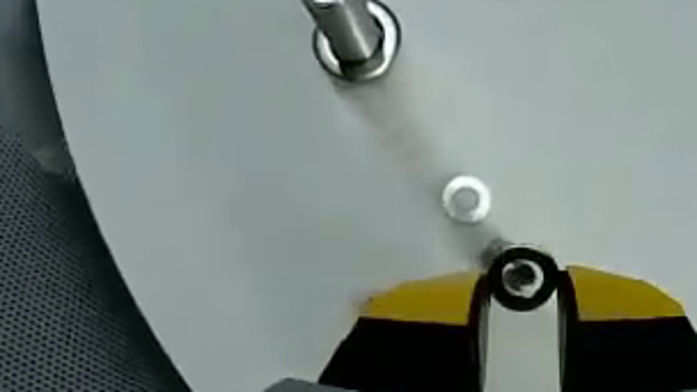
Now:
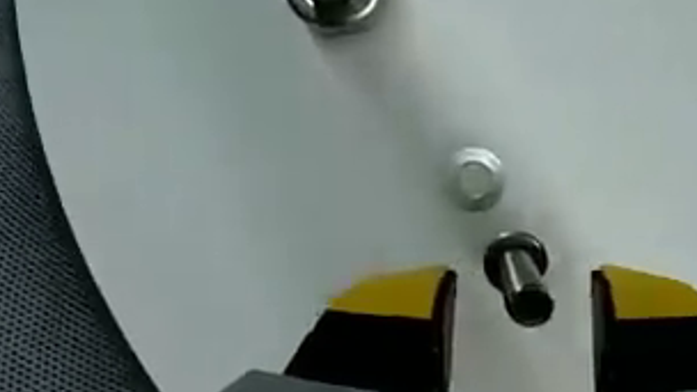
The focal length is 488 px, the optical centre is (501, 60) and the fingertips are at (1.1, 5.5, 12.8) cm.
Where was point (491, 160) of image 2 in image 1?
[481, 187]
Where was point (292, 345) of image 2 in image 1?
[326, 351]
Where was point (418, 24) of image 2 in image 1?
[422, 77]
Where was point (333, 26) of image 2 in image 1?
[352, 80]
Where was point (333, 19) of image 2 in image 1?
[353, 75]
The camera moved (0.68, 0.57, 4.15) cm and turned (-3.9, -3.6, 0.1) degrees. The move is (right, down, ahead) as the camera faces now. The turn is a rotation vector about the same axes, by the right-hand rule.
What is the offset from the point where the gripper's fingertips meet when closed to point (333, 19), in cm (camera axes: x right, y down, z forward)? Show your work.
Same point in image 1: (353, 75)
Lens distortion: small
With the camera's turn undone = (353, 75) rotated by (3.9, 3.6, -0.1) degrees = (386, 42)
Shift in x = 386 − 333 = 53 px
Pixels from centre = 386 − 501 = -115 px
Depth = (focal length × move right − pixels from centre × move ahead) / shift = (488 × 0.68 − (-115) × 4.15) / 53 = (331.84 − (-477.25)) / 53 = 809.09 / 53 = 15.3 cm
Right of the camera ≈ -5.5 cm
Down from the camera ≈ -1.3 cm
Offset = (right, down, depth) − fingertips = (-5.5, -1.3, 15.3) − (1.1, 5.5, 12.8) = (-6.6, -6.8, 2.5) cm
If I closed now, would that point be between the fingertips? no
